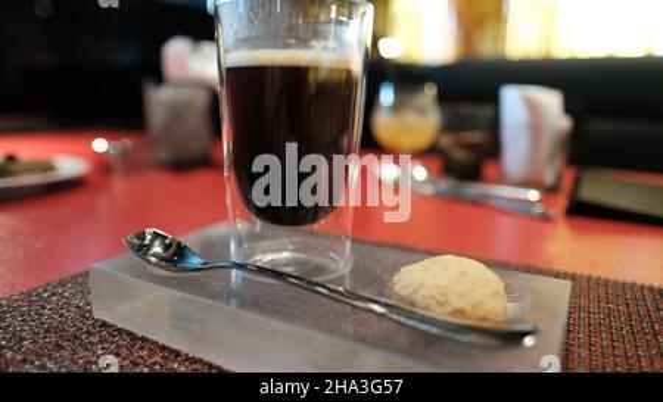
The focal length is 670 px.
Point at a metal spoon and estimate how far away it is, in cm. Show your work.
Pixel: (190, 261)
Endpoints: (123, 240), (532, 332)
Size in pixels = sqrt((532 - 123)**2 + (332 - 240)**2) = 419 px
Actual size ~ 16.1 cm
Distance = focal length * actual size / size in pixels = 670 * 16.1 / 419 = 25.7 cm
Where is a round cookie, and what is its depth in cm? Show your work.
Pixel: (454, 289)
Endpoints: (395, 276), (506, 301)
Size in pixels = sqrt((506 - 395)**2 + (301 - 276)**2) = 114 px
Actual size ~ 3.8 cm
Distance = focal length * actual size / size in pixels = 670 * 3.8 / 114 = 22.3 cm
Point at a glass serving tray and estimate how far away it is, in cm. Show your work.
Pixel: (311, 321)
Endpoints: (95, 299), (559, 339)
Size in pixels = sqrt((559 - 95)**2 + (339 - 299)**2) = 466 px
Actual size ~ 15.3 cm
Distance = focal length * actual size / size in pixels = 670 * 15.3 / 466 = 22.0 cm
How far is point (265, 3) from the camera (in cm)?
27.4
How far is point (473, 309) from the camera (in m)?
0.215
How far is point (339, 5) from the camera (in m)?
0.277
